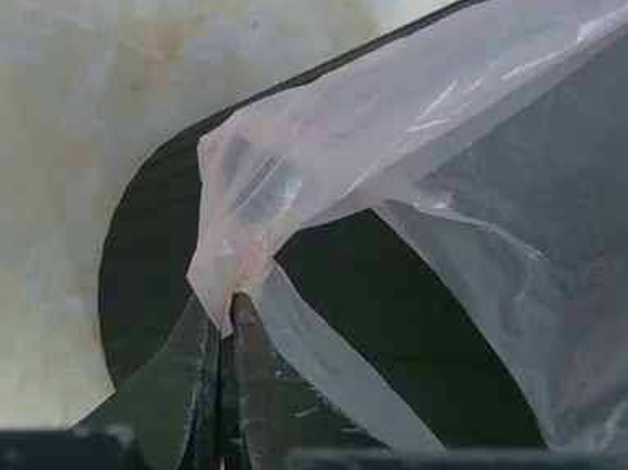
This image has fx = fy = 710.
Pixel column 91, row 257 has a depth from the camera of 29.2 cm.
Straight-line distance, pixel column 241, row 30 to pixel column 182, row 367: 29.4 cm.
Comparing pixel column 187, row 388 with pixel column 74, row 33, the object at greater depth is pixel column 74, row 33.
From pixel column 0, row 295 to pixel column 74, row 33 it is 11.7 cm.
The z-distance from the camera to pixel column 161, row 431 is 7.7 cm.
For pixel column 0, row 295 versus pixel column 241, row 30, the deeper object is pixel column 241, row 30.
